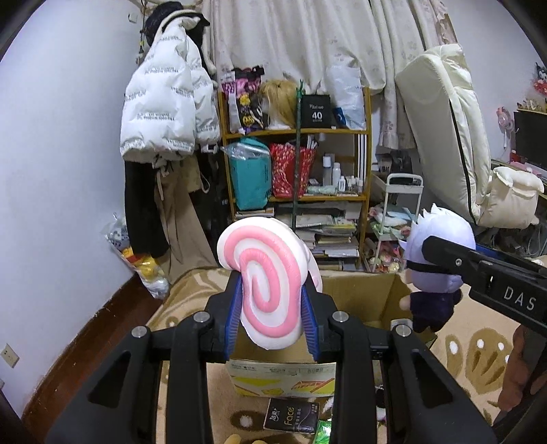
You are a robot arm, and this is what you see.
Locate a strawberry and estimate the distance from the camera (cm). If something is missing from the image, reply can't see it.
can't see it

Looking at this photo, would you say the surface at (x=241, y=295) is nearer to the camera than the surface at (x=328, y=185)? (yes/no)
Yes

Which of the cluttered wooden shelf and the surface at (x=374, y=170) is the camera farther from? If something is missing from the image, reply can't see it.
The surface at (x=374, y=170)

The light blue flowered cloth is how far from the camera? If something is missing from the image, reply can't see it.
can't see it

